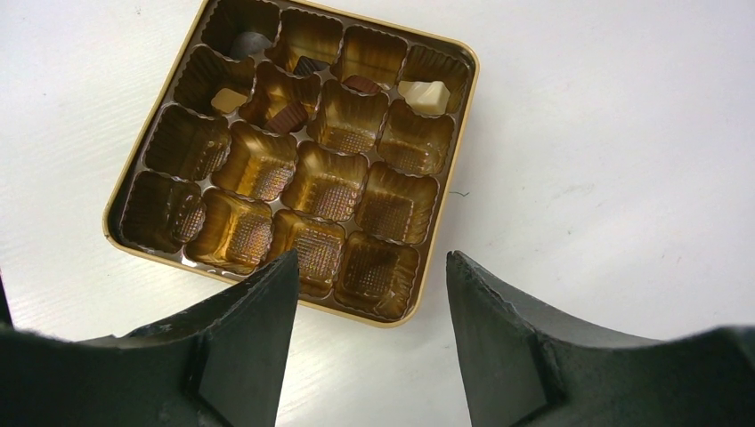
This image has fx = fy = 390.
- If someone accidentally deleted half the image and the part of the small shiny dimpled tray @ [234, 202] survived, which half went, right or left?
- right
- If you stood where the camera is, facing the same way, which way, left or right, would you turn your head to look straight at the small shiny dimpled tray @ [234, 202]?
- left
